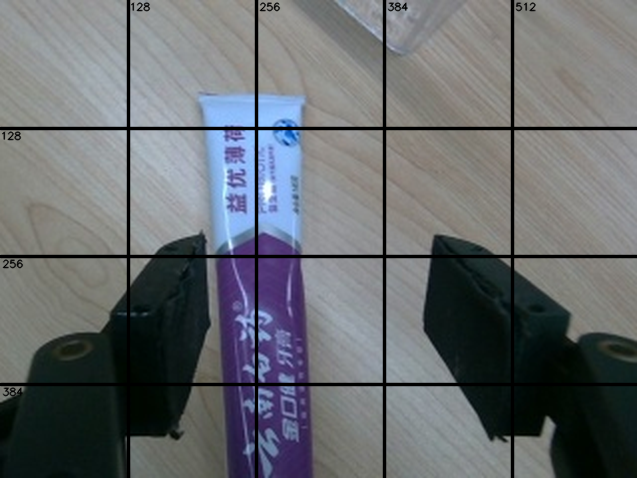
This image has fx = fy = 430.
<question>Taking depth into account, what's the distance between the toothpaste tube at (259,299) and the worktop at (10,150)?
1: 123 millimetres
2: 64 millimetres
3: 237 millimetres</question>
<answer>1</answer>
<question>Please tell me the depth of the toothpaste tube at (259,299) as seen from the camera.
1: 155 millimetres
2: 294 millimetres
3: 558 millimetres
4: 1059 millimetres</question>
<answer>1</answer>
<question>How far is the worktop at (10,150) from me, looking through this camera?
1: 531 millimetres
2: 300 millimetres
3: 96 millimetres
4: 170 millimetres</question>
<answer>4</answer>
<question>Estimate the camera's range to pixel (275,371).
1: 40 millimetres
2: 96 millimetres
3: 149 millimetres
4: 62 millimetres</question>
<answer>3</answer>
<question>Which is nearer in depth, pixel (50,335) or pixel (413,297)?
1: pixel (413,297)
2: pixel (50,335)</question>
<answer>2</answer>
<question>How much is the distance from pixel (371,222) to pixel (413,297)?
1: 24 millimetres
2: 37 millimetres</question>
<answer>2</answer>
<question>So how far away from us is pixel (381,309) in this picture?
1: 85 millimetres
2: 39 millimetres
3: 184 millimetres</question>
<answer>3</answer>
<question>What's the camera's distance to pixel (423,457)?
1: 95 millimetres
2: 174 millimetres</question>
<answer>2</answer>
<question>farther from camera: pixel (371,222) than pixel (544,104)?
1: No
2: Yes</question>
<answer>1</answer>
